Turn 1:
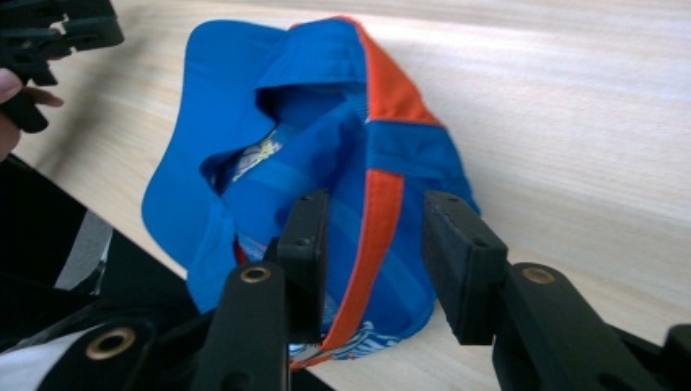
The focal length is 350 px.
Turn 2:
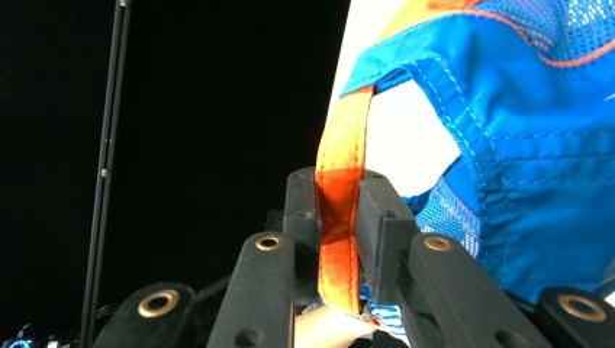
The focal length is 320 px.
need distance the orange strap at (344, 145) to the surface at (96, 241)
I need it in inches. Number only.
49.8

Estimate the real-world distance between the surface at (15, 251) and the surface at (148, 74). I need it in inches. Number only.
28.2

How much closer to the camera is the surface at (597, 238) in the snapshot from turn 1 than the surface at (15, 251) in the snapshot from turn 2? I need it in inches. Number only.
33.8

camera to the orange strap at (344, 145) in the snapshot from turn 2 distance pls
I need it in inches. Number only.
4.2

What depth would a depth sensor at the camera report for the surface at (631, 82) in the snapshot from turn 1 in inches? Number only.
6.1

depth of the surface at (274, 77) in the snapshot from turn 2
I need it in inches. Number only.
49.8

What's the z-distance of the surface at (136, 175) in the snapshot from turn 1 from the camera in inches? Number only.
12.2

